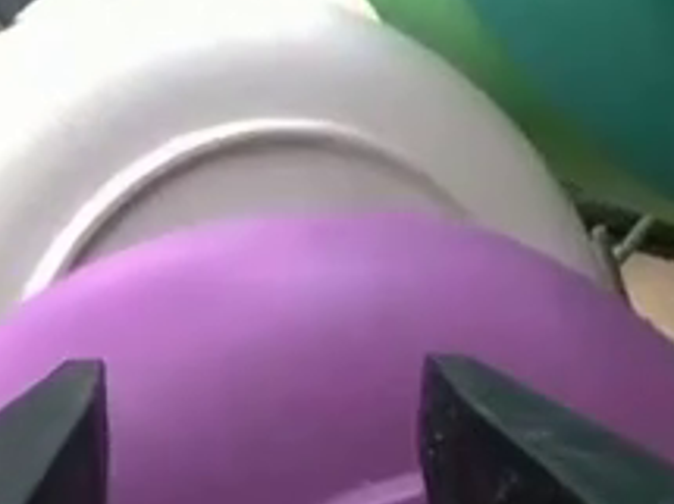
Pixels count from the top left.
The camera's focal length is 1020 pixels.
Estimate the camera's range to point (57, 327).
5.0 in, roughly.
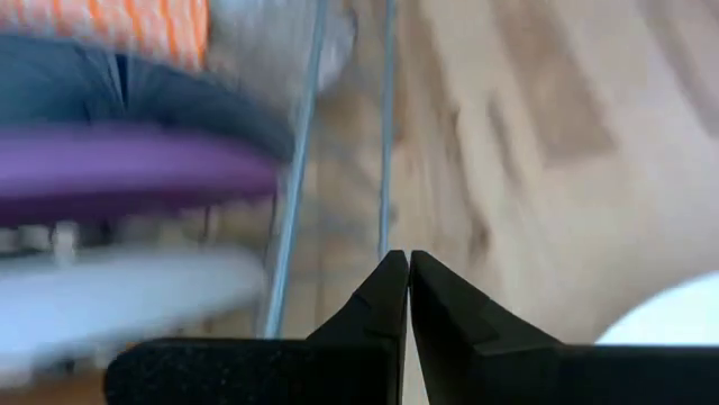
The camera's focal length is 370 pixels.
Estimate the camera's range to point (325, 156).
13.1 in, roughly.
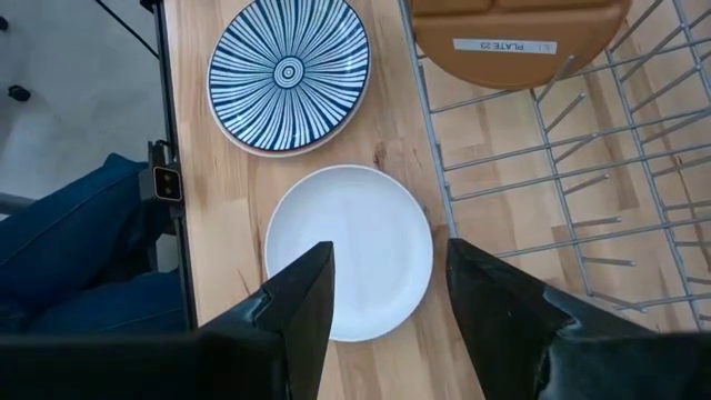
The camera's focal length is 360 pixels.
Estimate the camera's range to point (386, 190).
16.4 in, roughly.
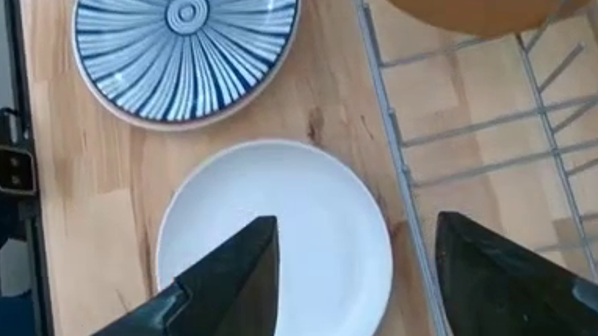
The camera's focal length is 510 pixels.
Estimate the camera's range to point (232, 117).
18.3 in, roughly.
